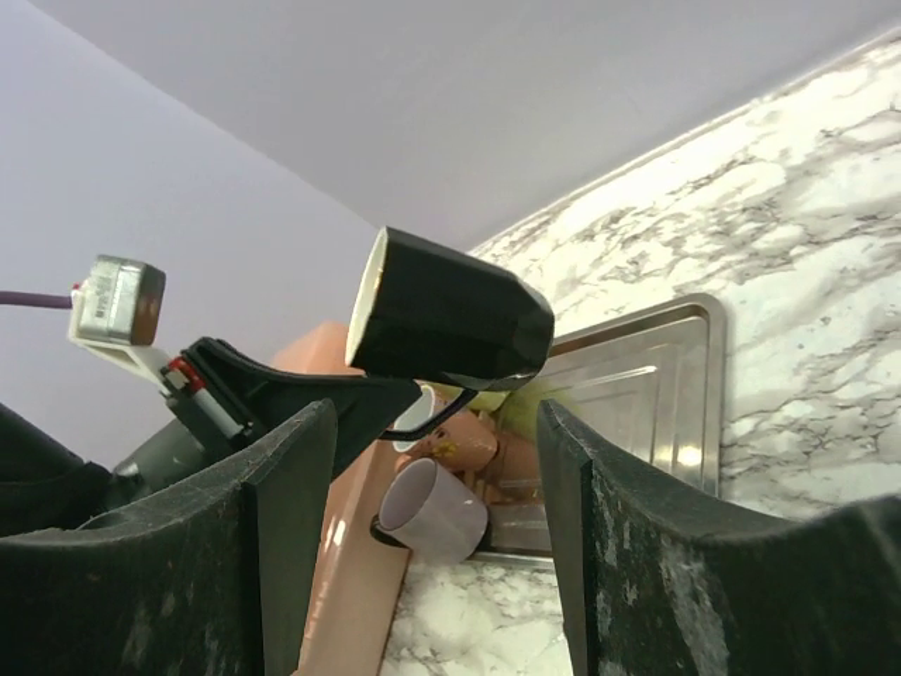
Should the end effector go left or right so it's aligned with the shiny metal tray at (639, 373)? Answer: Right.
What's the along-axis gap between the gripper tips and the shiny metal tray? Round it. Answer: 24 centimetres.
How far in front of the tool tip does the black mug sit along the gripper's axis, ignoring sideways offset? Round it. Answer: 12 centimetres.
